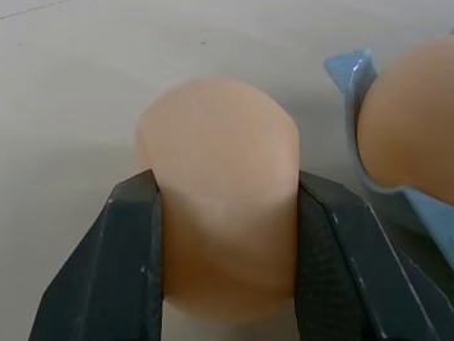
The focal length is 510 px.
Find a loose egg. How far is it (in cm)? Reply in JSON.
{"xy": [218, 193], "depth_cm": 8.6}
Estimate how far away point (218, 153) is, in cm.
8.9
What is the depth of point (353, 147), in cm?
10.8
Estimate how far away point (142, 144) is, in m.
0.097
